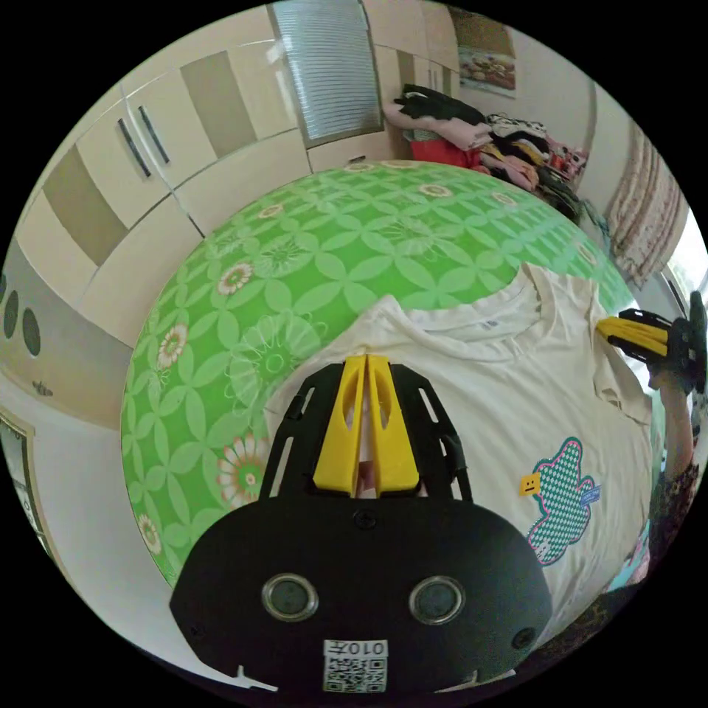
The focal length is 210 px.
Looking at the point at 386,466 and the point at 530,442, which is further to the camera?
the point at 530,442

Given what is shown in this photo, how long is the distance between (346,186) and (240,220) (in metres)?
0.25

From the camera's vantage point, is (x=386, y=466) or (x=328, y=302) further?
(x=328, y=302)

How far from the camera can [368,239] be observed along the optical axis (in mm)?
278

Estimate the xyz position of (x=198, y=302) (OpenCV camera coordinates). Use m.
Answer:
(-0.254, -0.095, 0.270)

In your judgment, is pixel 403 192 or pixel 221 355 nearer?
pixel 221 355

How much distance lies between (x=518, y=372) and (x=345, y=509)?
0.736 feet

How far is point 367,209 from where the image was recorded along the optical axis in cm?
31.5

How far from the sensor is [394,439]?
73 millimetres

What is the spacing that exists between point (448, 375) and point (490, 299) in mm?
122

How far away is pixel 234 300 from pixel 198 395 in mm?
139

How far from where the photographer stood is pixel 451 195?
331mm

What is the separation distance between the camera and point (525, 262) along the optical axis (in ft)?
0.78

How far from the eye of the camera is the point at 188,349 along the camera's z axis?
0.773 feet

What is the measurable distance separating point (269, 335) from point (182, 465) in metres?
0.20

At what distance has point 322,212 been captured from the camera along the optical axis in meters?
0.33

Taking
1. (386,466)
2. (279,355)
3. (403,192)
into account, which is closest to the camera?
(386,466)

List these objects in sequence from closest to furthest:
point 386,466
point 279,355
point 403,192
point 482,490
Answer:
1. point 386,466
2. point 482,490
3. point 279,355
4. point 403,192

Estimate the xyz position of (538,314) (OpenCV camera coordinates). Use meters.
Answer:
(0.243, -0.061, 0.206)

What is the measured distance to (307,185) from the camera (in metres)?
0.40

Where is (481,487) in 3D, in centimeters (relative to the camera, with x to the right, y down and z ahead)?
(11.5, 11.5, 14.6)

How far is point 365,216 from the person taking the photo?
0.31 meters

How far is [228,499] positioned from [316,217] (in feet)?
1.43
